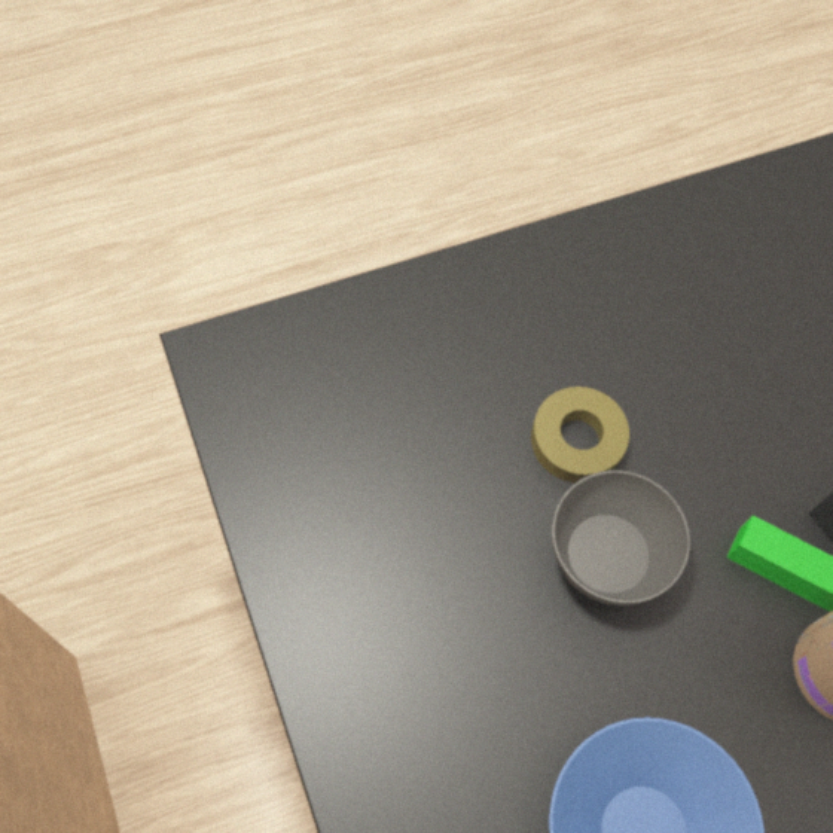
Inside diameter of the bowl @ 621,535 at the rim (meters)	0.090
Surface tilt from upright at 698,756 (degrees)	47
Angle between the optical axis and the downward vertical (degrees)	24
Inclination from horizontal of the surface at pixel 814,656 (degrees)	90
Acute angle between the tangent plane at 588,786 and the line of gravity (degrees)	47
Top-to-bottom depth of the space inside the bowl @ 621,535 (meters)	0.042
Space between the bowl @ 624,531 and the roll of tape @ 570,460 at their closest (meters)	0.014
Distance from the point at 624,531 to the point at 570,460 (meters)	0.063
